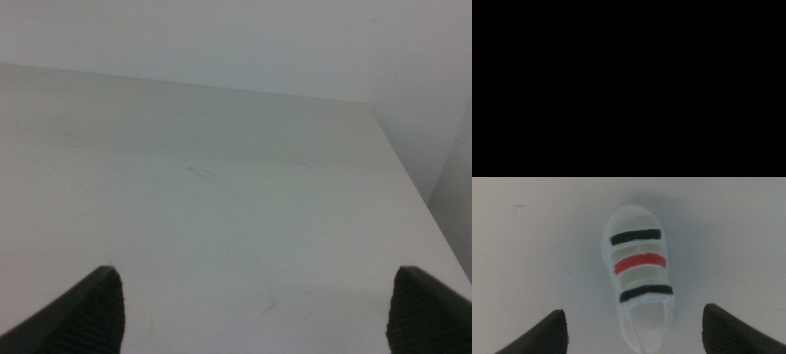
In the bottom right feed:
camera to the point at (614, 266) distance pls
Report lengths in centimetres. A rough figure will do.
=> 18 cm
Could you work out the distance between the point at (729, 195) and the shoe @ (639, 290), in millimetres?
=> 122 mm
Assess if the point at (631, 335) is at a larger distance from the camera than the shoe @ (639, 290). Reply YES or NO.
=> YES
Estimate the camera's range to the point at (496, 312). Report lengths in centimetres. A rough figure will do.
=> 20 cm
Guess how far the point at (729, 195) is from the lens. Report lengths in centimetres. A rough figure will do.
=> 20 cm
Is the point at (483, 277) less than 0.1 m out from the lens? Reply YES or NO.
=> NO
